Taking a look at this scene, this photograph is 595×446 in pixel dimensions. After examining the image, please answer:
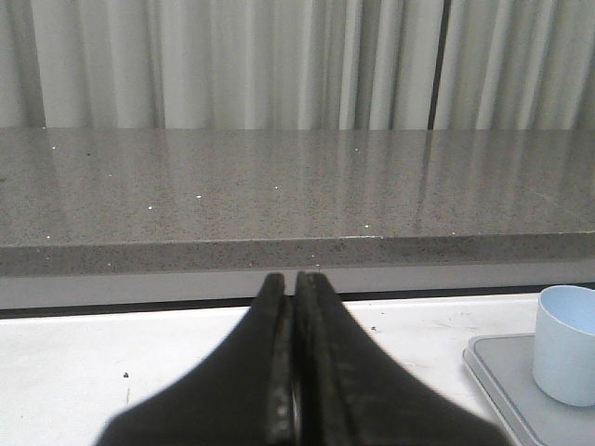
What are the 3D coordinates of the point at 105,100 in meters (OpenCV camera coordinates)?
(-0.467, -0.246, 1.112)

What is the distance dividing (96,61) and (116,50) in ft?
0.228

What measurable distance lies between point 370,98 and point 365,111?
3.4cm

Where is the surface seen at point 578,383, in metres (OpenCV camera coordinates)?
(0.232, 0.150, 0.380)

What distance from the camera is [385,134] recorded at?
3.761ft

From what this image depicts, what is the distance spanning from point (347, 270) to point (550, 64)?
95.6cm

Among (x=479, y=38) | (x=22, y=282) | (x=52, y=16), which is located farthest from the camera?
(x=479, y=38)

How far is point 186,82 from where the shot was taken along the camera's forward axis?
3.569ft

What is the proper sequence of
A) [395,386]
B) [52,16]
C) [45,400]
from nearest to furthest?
[395,386] < [45,400] < [52,16]

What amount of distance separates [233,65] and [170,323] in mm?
735

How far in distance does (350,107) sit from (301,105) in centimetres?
12.4

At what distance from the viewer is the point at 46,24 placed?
101.8 centimetres

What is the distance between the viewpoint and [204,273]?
569mm

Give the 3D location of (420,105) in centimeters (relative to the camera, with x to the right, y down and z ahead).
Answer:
(31.5, -25.0, 117.9)

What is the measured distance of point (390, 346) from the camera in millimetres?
523

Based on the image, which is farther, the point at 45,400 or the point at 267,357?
the point at 45,400

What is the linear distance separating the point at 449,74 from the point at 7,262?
40.45 inches

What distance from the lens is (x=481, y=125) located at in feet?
3.965

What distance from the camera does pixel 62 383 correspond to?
459 mm

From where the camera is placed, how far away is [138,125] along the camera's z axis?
44.56 inches

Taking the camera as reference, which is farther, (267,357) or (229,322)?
(229,322)

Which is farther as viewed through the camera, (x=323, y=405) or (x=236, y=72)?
(x=236, y=72)

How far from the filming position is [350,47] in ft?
3.615
